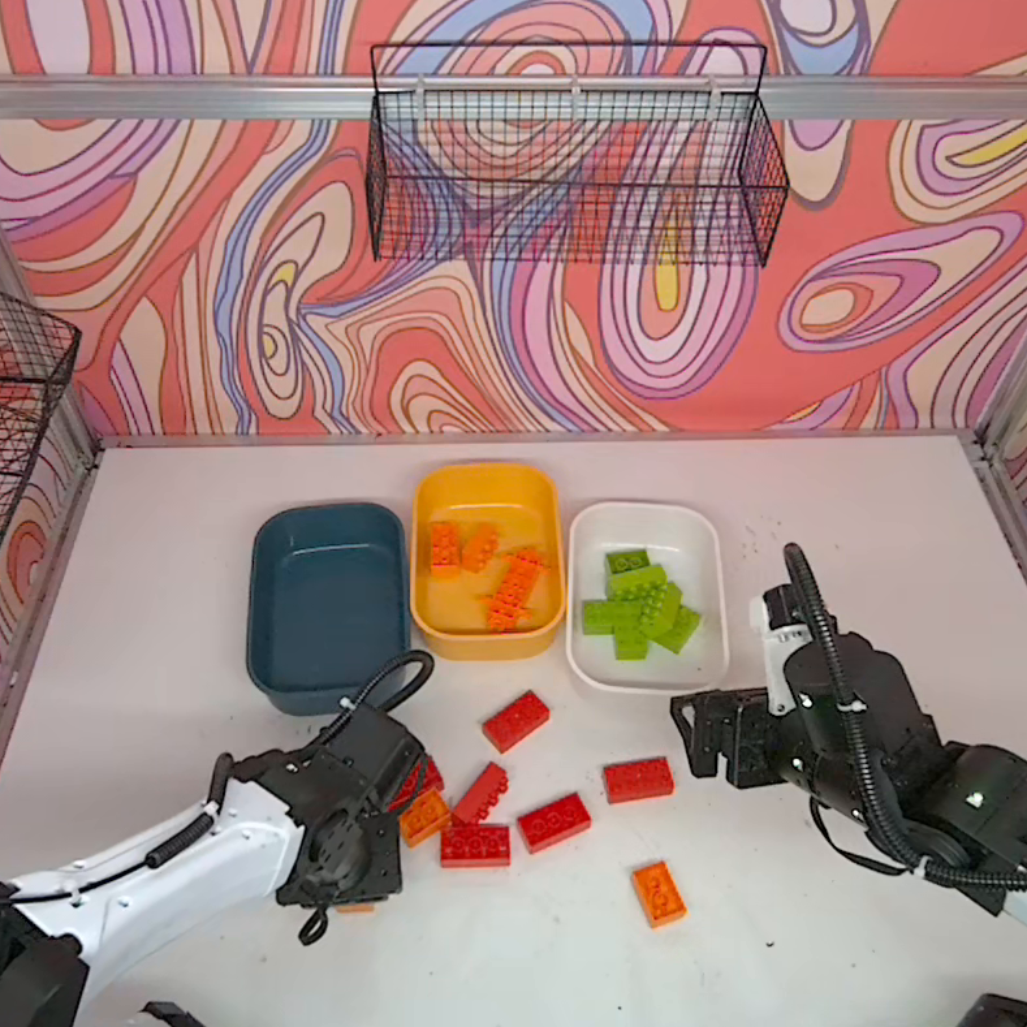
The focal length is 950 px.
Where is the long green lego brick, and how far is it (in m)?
(600, 618), 1.043 m
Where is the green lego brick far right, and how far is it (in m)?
(676, 635), 1.024 m
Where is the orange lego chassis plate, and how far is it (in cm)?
(513, 591), 106.1 cm
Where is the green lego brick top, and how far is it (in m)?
(639, 590), 1.058 m
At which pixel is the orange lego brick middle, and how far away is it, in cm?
(660, 897), 85.8 cm
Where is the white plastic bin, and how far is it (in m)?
(647, 586), 1.058 m
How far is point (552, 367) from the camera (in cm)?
121.7
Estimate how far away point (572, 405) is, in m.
1.262
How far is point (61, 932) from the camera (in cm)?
45.1
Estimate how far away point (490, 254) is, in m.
1.101
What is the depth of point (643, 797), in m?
0.918
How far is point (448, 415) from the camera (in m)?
1.266
